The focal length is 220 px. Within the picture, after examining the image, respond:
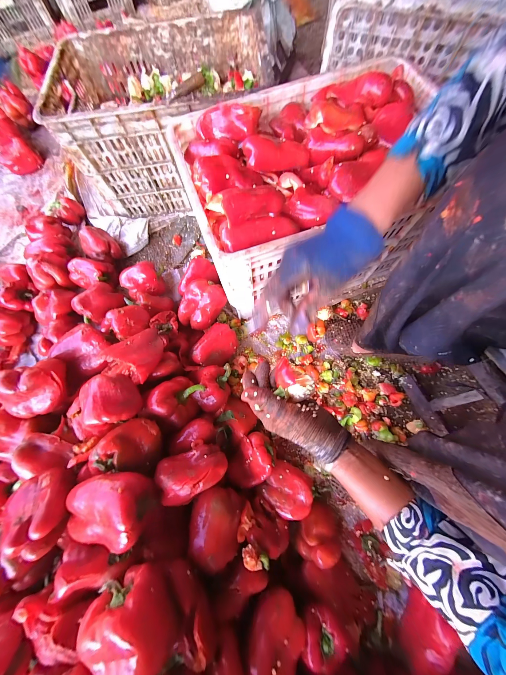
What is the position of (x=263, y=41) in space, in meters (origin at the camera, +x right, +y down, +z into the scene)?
(0.025, -0.702, 0.519)

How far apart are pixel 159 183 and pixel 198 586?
89.0 cm

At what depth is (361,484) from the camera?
239 millimetres

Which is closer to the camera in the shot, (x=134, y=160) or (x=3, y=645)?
(x=3, y=645)

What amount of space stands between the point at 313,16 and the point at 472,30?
1.154 meters

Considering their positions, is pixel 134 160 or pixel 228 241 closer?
pixel 228 241

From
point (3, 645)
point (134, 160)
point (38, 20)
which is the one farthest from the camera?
point (38, 20)

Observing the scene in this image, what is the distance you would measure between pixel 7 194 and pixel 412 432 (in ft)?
4.689

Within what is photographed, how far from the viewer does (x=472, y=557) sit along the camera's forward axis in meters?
0.193

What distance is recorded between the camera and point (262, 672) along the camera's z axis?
301 mm

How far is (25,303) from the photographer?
0.556m

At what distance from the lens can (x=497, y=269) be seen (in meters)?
0.134

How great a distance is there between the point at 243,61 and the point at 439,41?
20.05 inches

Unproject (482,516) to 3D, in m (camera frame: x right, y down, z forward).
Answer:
(0.147, 0.115, 0.140)

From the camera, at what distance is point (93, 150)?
0.538m

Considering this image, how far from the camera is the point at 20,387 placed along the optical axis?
37.8 centimetres

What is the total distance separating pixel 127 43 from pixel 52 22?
115.7 cm

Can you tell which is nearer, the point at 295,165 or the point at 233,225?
the point at 233,225

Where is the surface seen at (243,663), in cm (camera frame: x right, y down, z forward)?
(-1.3, 46.0, 30.8)

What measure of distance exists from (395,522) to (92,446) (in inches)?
17.80

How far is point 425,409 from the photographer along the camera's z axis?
495 millimetres

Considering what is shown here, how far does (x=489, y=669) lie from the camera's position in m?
0.170

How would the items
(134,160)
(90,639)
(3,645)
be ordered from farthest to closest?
(134,160) > (3,645) > (90,639)
